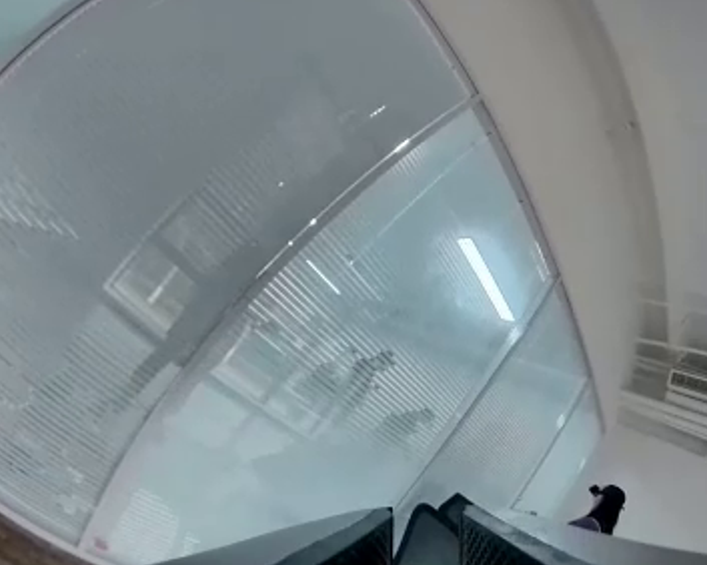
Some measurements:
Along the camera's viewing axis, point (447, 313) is 1.11 metres out.
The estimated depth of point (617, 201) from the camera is 1.67 metres.
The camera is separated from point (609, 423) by 1.95 metres.
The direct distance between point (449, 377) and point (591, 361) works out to 1.36 metres.
